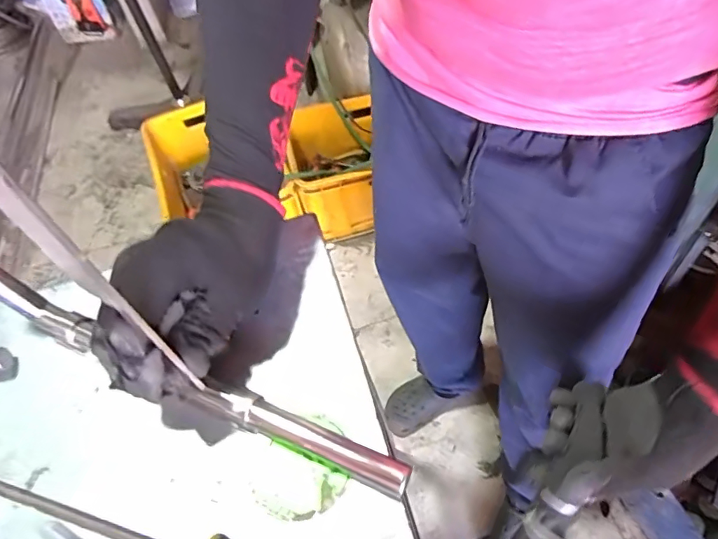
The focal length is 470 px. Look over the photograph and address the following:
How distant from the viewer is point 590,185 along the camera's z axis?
41.3 centimetres

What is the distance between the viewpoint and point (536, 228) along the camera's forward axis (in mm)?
449

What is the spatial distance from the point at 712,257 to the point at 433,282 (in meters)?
0.65

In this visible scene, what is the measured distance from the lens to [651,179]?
0.40 metres

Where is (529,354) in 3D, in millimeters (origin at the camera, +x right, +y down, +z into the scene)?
(234, 116, 622)

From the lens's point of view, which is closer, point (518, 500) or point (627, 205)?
point (627, 205)

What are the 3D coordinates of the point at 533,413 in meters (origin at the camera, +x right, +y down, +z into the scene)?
(0.247, 0.203, 0.638)

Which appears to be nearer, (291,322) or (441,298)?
(291,322)

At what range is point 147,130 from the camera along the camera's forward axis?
1631 millimetres

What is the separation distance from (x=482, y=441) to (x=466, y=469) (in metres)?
0.08

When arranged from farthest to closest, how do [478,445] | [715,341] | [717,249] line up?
[478,445]
[717,249]
[715,341]

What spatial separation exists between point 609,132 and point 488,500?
0.93m

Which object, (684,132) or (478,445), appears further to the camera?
(478,445)

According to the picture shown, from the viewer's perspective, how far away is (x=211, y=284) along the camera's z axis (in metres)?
0.31

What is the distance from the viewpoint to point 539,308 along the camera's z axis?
58.3 cm

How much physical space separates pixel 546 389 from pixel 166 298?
0.50 m

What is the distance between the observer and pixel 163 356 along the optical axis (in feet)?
0.89

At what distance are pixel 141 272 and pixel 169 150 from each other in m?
1.53

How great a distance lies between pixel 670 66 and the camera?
0.34 metres

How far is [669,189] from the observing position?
0.41 meters

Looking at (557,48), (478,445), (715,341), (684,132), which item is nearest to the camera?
(557,48)

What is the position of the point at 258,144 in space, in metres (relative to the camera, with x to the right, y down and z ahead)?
(-0.070, -0.090, 0.359)

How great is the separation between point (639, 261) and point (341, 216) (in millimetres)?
1149
